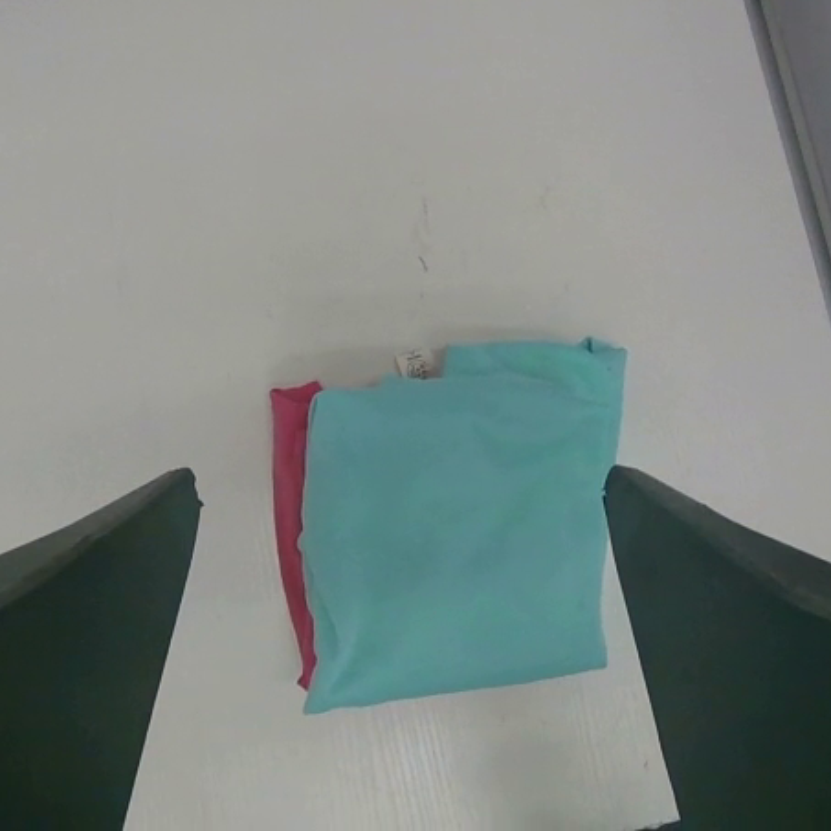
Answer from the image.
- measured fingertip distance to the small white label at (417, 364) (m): 0.363
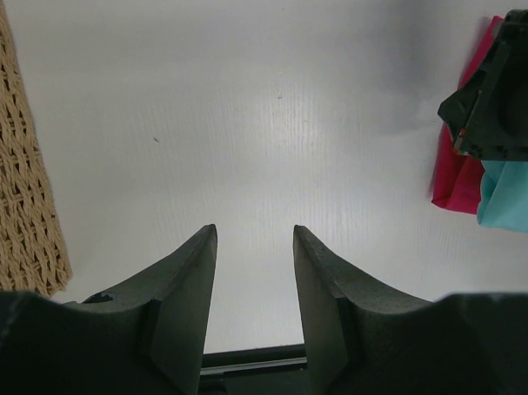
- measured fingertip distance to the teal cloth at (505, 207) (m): 0.274
